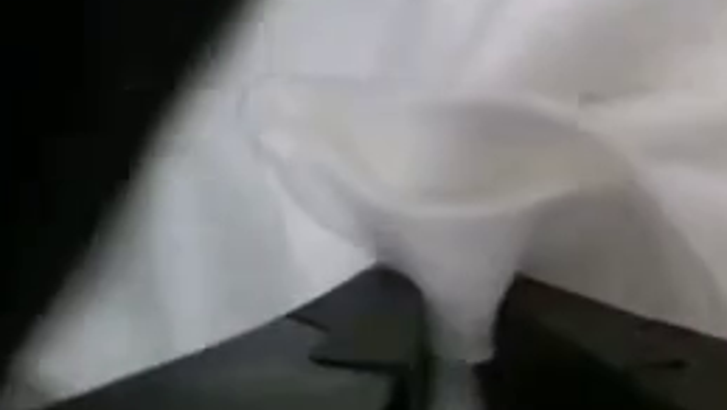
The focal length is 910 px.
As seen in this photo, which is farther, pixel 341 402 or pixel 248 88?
pixel 248 88

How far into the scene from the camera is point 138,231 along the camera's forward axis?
12.3 centimetres

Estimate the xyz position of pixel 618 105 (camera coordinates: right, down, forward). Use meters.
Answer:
(0.030, -0.012, 0.108)

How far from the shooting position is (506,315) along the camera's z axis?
0.086 meters

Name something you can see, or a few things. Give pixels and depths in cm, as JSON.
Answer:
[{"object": "pinched white cloth", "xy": [635, 35], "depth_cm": 10.7}]

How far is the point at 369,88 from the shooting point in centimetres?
11.2

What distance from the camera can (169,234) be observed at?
0.121 m

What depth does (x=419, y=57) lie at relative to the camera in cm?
11.2

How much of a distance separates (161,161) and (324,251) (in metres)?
0.028

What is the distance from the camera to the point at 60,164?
12.3cm

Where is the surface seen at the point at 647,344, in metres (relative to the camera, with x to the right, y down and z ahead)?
(0.021, 0.010, 0.069)

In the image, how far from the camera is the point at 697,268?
0.107 metres

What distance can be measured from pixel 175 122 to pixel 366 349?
65mm

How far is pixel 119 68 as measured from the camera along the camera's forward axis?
0.121 m

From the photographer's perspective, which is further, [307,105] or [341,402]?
[307,105]
